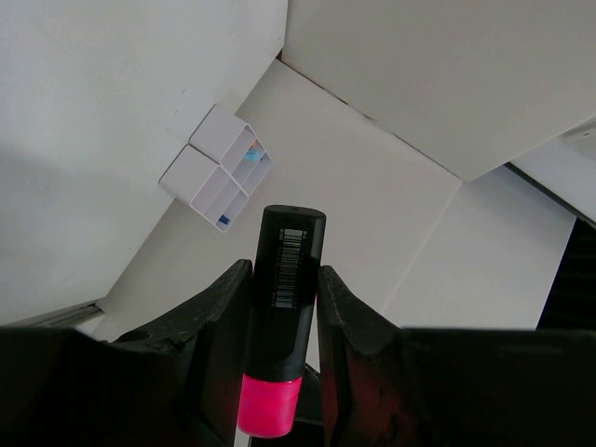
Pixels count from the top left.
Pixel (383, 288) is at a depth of 34.4in.
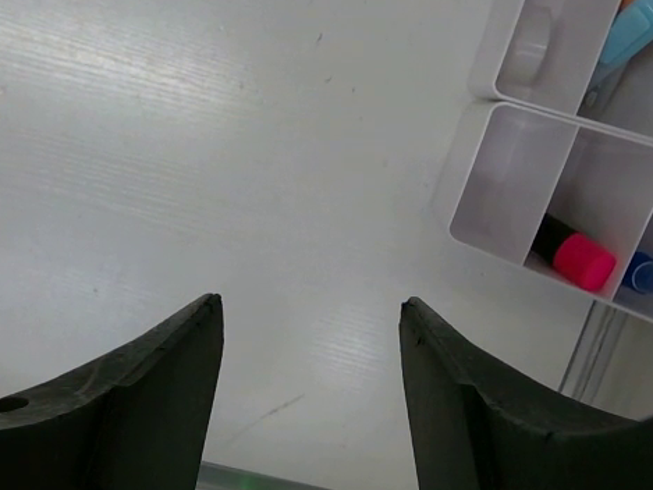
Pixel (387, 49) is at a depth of 15.6in.
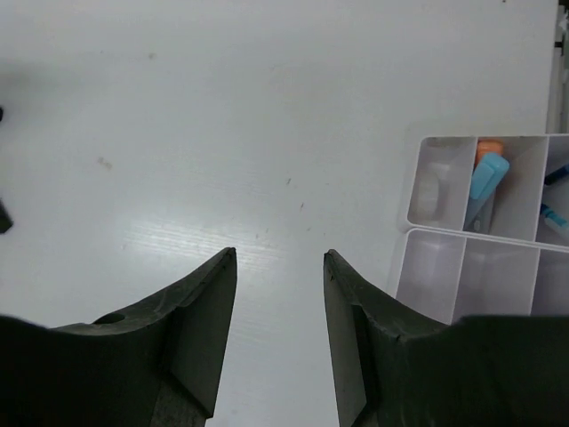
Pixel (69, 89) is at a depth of 20.0in.
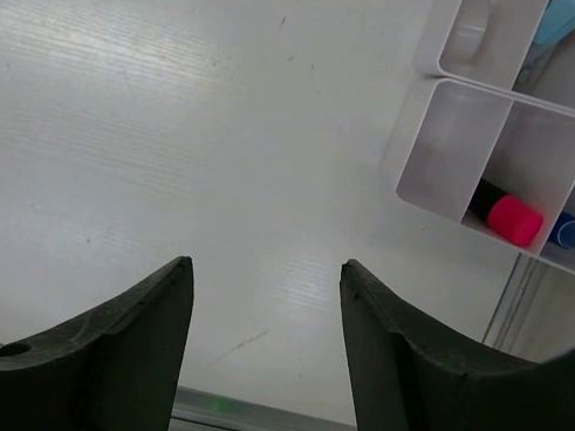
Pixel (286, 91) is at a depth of 15.5in.
